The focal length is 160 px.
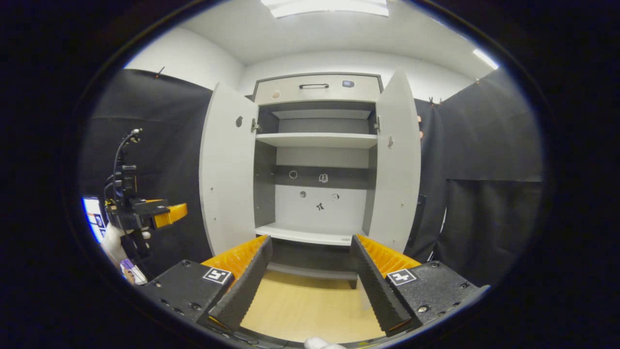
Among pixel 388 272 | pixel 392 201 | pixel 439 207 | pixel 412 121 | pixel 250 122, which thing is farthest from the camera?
pixel 439 207

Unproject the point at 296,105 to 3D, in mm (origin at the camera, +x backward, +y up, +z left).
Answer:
(-576, 342, 61)

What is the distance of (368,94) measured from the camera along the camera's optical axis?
1.580 ft

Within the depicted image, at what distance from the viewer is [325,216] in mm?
854

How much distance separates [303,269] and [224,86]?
2.797ft

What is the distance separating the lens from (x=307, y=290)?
1.774 ft

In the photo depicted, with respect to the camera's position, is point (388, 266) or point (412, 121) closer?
point (388, 266)

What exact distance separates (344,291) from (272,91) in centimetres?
106.0

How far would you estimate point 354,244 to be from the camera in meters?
0.140

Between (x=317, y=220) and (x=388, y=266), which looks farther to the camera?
(x=317, y=220)

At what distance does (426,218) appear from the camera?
2.823 feet

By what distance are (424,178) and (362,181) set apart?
0.524 m

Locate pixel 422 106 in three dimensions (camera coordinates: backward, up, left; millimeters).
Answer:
(-878, 658, -900)

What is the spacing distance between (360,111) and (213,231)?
750 millimetres

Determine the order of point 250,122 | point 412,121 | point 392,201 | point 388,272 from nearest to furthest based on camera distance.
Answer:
point 388,272 → point 412,121 → point 392,201 → point 250,122

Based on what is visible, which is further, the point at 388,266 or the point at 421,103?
the point at 421,103

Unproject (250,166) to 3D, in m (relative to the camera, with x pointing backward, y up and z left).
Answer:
(-0.571, 0.054, 0.235)

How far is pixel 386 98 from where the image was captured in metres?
0.358

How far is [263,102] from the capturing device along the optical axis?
0.552 m

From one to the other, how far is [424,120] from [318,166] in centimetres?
93.5

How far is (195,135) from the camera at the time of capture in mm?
844

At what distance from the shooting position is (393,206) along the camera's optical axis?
33.4 cm

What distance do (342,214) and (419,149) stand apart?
673mm
